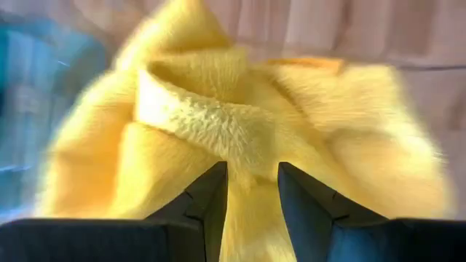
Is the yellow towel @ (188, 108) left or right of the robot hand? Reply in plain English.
Left, that's it.
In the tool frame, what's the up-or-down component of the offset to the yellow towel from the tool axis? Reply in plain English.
3.0 cm up in the tool frame.
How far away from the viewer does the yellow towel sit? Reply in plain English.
Approximately 10.4 cm.
